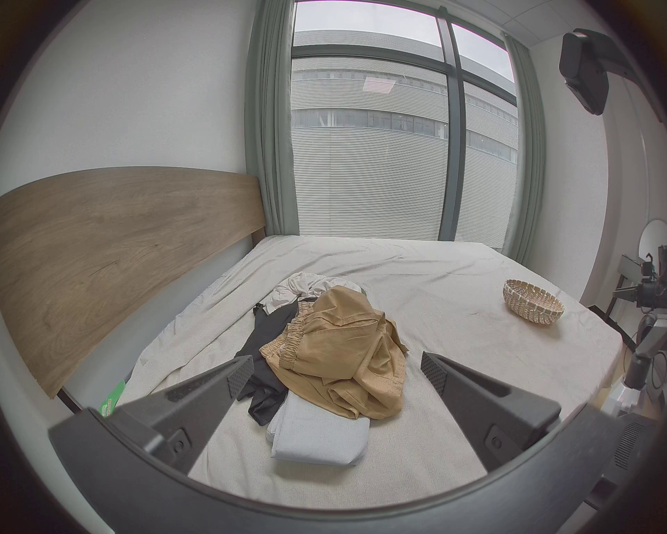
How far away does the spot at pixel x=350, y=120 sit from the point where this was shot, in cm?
118.8 cm

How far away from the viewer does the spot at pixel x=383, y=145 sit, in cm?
126.3 cm

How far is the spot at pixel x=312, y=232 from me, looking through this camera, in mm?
1526 mm

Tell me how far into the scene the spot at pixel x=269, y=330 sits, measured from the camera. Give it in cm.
41.4 cm

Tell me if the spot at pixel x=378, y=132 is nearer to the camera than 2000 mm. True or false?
True

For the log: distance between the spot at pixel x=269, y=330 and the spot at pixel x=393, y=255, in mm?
849 mm

